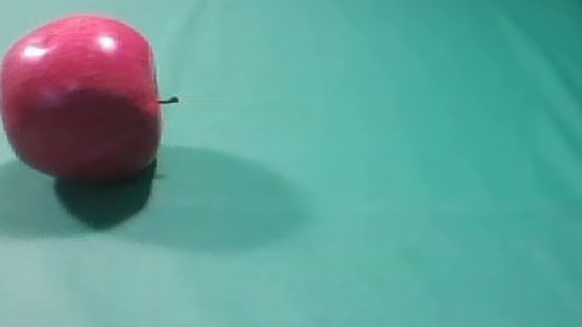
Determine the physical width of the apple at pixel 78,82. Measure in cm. 7.0cm or so.
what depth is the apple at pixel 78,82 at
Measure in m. Maybe 0.351m.
